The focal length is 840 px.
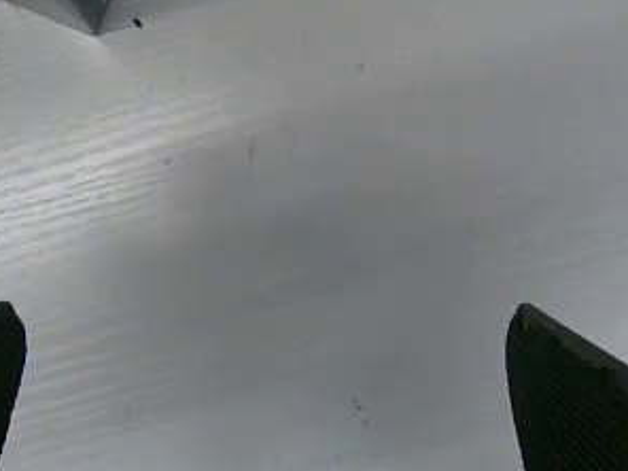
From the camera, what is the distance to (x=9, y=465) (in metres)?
0.291

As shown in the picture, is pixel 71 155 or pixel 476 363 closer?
pixel 71 155

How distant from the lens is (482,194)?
1.010 ft

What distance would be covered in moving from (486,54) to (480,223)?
2.44 inches

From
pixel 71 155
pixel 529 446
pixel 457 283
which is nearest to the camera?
pixel 529 446

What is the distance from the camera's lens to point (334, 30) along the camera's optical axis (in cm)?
29.6

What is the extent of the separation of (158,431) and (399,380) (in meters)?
0.090

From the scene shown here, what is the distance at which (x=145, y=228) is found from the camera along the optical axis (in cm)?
29.2

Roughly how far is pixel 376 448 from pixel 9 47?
0.193 metres

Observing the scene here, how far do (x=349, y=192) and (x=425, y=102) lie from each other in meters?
0.043

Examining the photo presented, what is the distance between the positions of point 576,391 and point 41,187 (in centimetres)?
22.0

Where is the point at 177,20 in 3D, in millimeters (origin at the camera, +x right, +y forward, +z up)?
(-48, 288, 75)

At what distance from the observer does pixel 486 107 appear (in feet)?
1.003

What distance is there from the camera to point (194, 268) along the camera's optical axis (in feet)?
0.968

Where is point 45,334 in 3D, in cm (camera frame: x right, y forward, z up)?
(-9.4, 28.9, -3.4)

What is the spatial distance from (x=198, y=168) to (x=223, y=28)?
0.163 ft

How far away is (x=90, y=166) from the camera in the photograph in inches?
11.32

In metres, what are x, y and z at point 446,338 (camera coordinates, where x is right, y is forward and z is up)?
(0.049, 0.310, -0.038)

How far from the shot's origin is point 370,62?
0.979 feet

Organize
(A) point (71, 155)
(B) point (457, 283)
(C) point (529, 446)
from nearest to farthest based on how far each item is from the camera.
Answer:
(C) point (529, 446)
(A) point (71, 155)
(B) point (457, 283)

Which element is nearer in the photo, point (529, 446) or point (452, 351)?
point (529, 446)

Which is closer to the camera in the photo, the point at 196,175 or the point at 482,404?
the point at 196,175

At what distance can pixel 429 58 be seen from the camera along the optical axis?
0.301m
